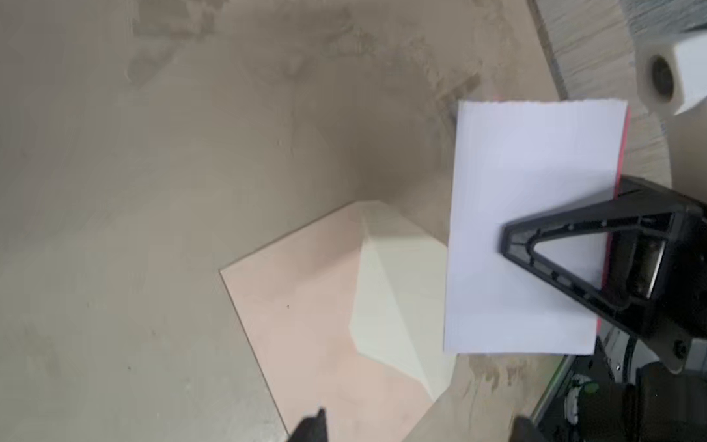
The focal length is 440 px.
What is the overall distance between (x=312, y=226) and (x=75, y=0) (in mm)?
173

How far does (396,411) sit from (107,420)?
7.07 inches

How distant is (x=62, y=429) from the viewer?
21.8 cm

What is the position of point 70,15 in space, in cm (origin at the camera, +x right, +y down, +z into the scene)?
(-14.4, -10.1, 24.4)

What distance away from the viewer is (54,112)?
0.23 meters

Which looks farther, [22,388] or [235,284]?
[235,284]

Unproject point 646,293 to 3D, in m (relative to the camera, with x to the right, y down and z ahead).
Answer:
(0.142, 0.033, 0.196)

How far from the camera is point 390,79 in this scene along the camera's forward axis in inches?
14.99

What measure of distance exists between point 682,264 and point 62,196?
0.973 ft

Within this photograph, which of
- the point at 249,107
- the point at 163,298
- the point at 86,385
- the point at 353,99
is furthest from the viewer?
the point at 353,99

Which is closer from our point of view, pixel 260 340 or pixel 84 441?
pixel 84 441

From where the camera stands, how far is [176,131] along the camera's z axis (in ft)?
0.87

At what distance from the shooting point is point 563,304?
0.22m

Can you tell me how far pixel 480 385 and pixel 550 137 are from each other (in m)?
0.25

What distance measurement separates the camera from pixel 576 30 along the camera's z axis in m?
0.60

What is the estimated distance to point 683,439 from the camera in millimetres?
343

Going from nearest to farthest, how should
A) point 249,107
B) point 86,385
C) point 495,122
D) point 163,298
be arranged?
point 495,122, point 86,385, point 163,298, point 249,107

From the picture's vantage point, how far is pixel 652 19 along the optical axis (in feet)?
1.73

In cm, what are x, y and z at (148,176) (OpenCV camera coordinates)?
(-10.8, -2.4, 25.4)

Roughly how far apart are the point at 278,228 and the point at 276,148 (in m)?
0.05

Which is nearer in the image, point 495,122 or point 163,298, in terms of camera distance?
point 495,122

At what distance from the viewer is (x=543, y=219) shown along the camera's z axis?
208 millimetres

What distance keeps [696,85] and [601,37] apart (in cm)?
50.0
